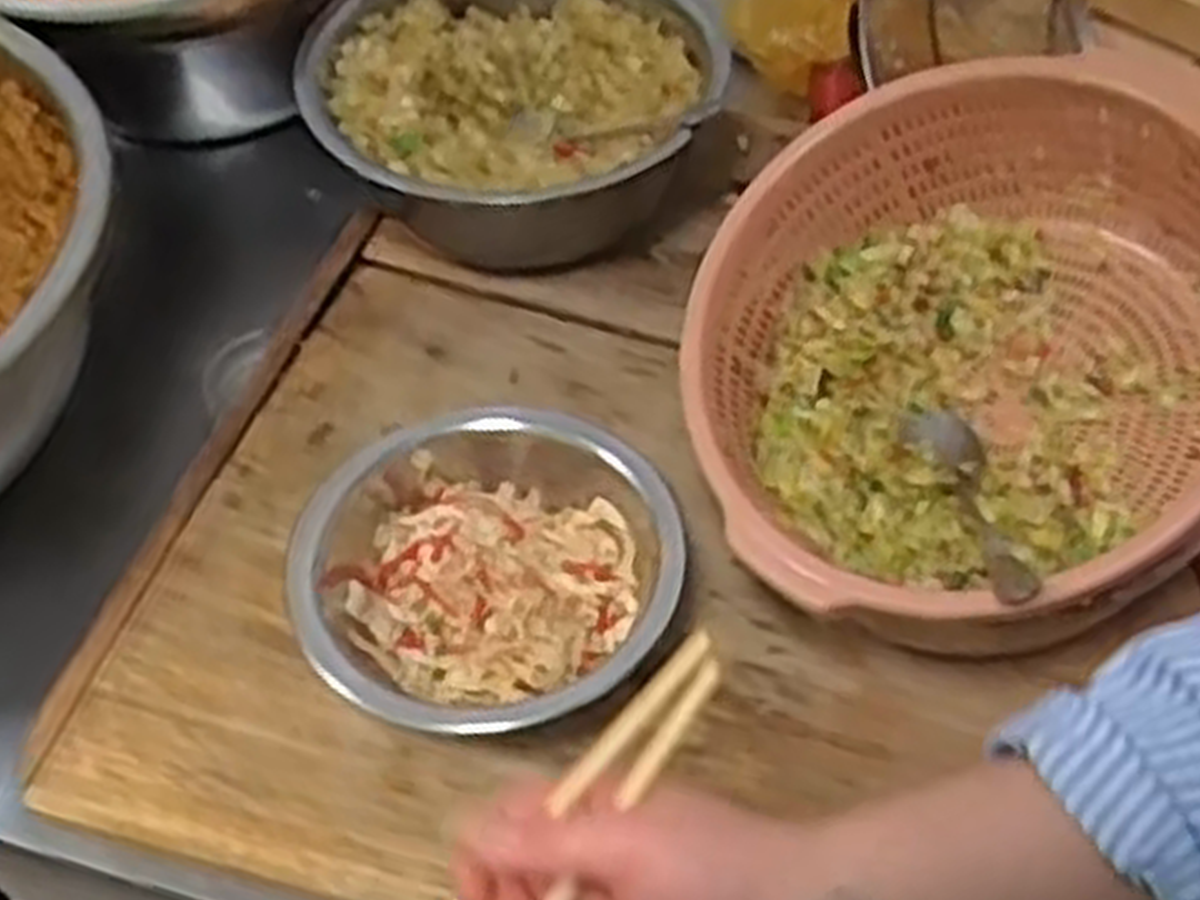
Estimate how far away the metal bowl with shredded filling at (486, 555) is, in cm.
72.0
